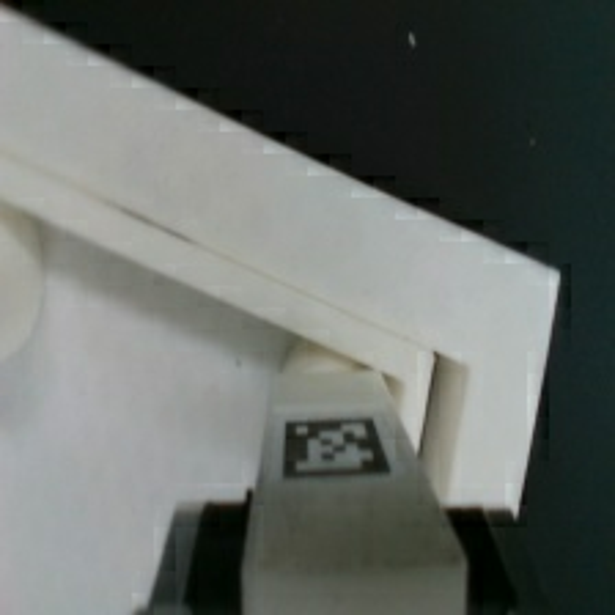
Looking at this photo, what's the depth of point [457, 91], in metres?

0.139 m

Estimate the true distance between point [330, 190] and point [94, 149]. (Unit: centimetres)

6.3 cm

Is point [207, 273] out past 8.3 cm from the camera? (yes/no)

Yes

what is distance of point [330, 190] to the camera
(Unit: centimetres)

11.5 cm

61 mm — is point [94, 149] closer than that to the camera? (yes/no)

No

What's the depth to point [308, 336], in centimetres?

11.9 cm

